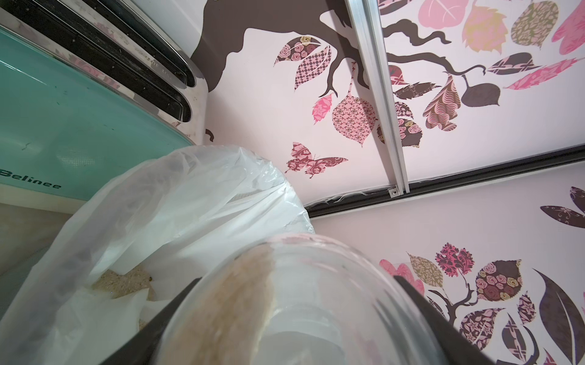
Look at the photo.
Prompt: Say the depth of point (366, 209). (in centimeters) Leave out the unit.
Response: 75.8

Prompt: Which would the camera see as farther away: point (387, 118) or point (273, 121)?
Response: point (273, 121)

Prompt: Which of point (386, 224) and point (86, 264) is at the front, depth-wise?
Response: point (86, 264)

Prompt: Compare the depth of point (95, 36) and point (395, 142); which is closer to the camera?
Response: point (95, 36)

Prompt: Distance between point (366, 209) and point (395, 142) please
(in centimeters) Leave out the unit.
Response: 37.5

